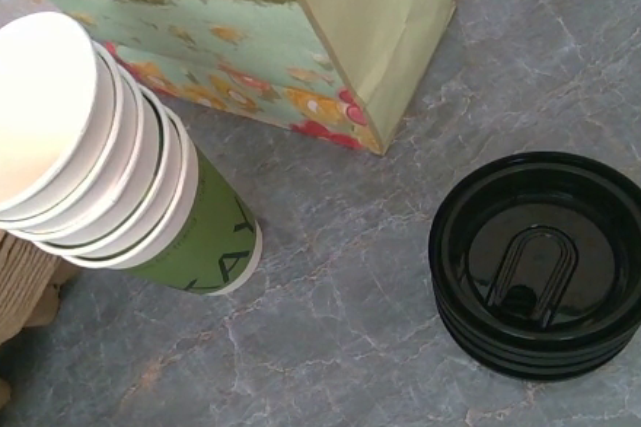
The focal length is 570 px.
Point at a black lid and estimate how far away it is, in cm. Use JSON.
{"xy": [549, 255], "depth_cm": 24.5}
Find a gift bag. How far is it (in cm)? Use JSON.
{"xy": [296, 15], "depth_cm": 23.1}
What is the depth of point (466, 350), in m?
0.263
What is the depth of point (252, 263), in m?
0.345
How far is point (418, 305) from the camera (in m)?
0.305
